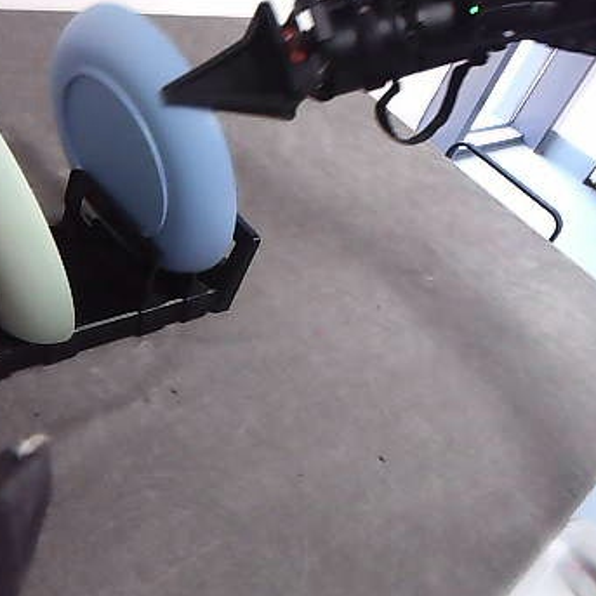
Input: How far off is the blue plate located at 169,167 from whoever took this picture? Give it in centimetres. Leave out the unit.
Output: 49.2
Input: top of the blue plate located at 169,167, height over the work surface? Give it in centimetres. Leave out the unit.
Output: 20.6
